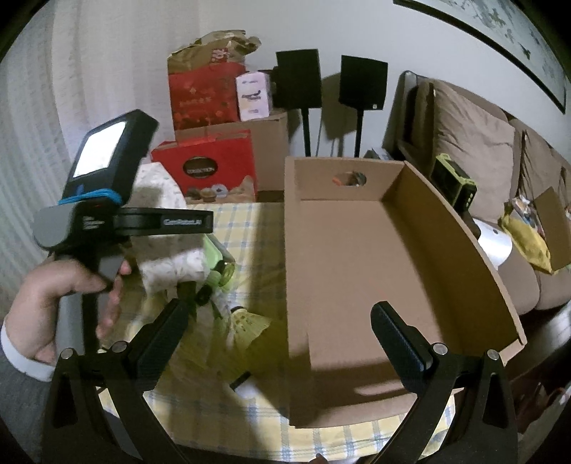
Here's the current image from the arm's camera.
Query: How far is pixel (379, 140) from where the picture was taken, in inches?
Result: About 37.6in
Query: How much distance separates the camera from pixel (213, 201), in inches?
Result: About 28.0in
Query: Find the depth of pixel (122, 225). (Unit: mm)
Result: About 118mm
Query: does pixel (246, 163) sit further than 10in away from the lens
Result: Yes
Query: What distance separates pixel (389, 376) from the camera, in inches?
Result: About 6.9in
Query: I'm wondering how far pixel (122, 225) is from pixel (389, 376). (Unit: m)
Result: About 0.274m
